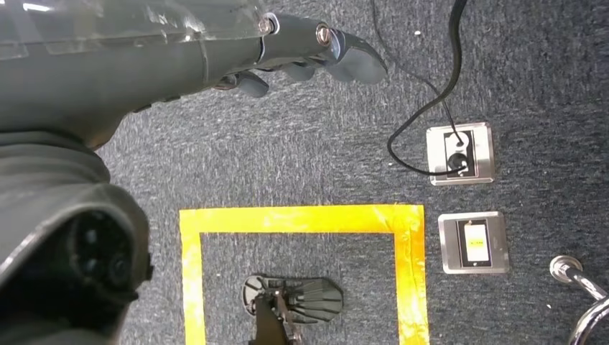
[request] Which has the lower depth value, pixel (209, 202) or pixel (482, 76)?
(A) pixel (209, 202)
(B) pixel (482, 76)
[reply] B
[request] Depth check: is pixel (159, 225) in front of pixel (484, 172) from the camera's point of view?
(A) Yes
(B) No
[reply] B
[request] Give the depth of pixel (352, 223) relative to the camera.
(A) 62.3 centimeters
(B) 112.1 centimeters
[reply] A
[request] what depth is pixel (166, 325) at
(A) 52.7 centimeters
(B) 75.4 centimeters
[reply] B
[request] Pixel (484, 172) is how far from pixel (605, 209)?
(A) 32.4 centimeters
(B) 19.1 centimeters
(C) 6.6 centimeters
(D) 11.2 centimeters
[reply] B
